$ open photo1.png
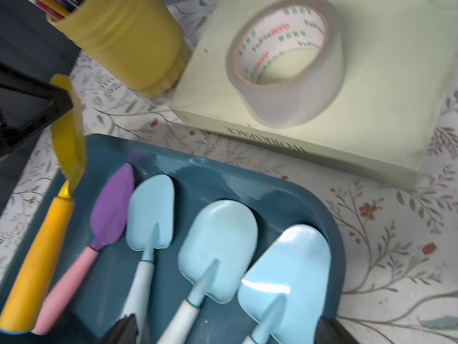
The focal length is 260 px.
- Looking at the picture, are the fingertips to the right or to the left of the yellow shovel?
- Right.
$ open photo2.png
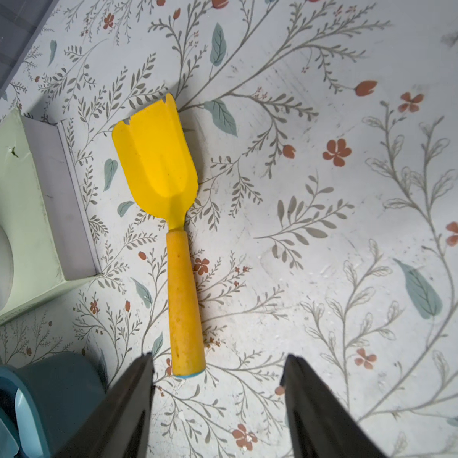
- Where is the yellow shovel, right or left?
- Left.
